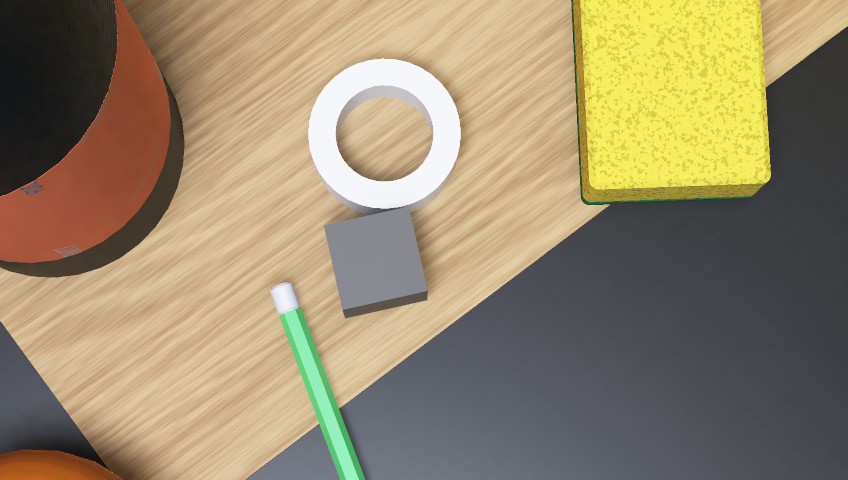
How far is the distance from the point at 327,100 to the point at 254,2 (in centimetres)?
5.0

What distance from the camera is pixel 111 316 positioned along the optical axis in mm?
671

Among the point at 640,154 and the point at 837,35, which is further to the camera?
the point at 837,35

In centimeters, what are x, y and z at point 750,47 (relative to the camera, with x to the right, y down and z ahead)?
(10.4, -6.2, 64.8)

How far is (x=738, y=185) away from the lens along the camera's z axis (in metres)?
0.646

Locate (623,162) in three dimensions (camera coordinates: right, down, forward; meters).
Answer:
(0.063, -0.025, 0.643)

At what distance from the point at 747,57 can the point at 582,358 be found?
0.371 ft

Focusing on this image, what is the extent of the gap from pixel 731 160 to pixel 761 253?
0.048 metres

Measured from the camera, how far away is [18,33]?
1.439 feet

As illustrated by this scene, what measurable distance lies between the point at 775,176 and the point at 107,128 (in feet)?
0.811

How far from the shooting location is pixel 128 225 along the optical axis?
0.641 meters

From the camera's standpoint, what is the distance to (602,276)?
67.7cm

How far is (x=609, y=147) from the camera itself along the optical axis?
643 mm

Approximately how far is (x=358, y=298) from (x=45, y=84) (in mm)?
199

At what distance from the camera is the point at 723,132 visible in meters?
0.644

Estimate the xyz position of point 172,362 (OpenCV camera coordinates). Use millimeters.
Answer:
(-83, 40, 669)

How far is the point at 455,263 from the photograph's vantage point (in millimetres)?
674

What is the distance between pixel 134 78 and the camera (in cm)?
55.8

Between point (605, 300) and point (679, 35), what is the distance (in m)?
0.092
